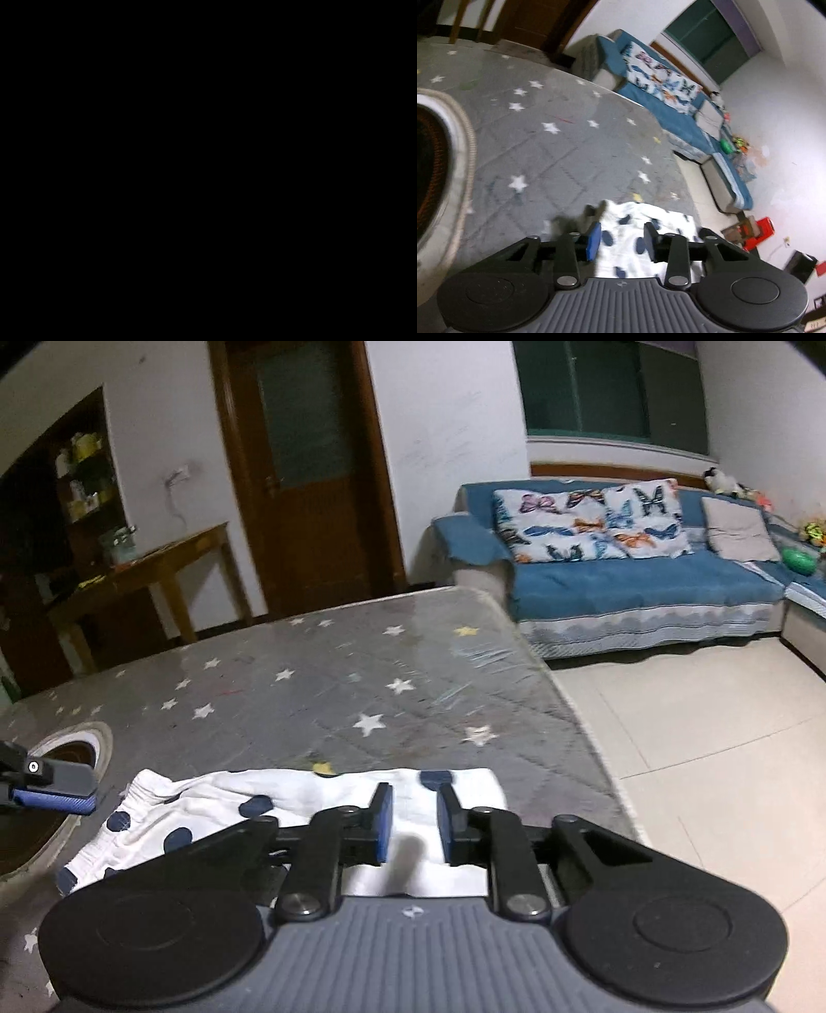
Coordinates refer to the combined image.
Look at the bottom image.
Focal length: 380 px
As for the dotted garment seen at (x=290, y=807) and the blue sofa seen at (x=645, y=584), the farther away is the blue sofa.
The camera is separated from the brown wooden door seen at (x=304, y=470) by 2.0 m.
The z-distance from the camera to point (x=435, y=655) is 0.4 m.
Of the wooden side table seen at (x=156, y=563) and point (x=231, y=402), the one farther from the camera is point (x=231, y=402).
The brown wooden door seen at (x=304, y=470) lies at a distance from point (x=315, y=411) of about 0.4 m.
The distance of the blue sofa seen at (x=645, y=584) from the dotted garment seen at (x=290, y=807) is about 1.7 m.
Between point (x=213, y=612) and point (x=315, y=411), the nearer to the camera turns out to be point (x=315, y=411).
